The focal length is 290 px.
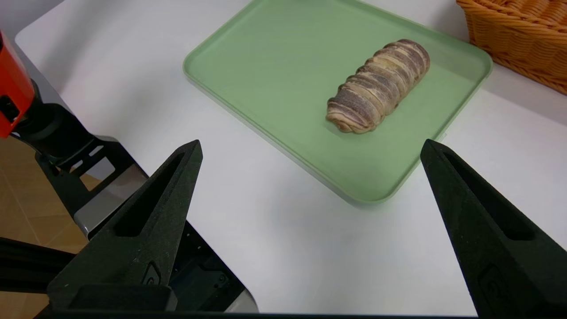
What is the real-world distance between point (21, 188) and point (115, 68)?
141.4cm

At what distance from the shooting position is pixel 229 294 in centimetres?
37.4

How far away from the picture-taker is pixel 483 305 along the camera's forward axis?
3.09 inches

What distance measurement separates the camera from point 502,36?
323 millimetres

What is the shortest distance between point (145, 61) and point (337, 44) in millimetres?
329

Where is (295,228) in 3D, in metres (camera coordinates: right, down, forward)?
(0.011, 0.076, 0.324)

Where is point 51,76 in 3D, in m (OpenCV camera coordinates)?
(-0.436, -0.157, 0.529)

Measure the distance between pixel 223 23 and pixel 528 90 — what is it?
46.2 cm

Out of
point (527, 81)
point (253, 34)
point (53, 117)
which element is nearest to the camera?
point (527, 81)

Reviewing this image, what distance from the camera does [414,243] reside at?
29.5 cm

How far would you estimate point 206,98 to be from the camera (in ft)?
1.424

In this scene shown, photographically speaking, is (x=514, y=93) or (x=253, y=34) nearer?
(x=514, y=93)

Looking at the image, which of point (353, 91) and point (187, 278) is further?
point (187, 278)

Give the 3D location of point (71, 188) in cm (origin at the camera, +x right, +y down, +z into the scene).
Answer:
(-40.5, 5.2, 53.7)

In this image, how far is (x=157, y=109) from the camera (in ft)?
1.453

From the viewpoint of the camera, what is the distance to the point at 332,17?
45.9 cm

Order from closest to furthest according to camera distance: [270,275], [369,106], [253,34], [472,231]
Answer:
[472,231] → [270,275] → [369,106] → [253,34]

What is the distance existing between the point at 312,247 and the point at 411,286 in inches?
4.10

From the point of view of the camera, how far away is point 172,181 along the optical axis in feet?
0.303

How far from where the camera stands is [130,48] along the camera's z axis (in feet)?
1.710

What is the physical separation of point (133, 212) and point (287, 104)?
0.333 metres

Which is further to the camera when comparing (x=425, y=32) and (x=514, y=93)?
(x=425, y=32)

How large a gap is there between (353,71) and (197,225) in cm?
29.1
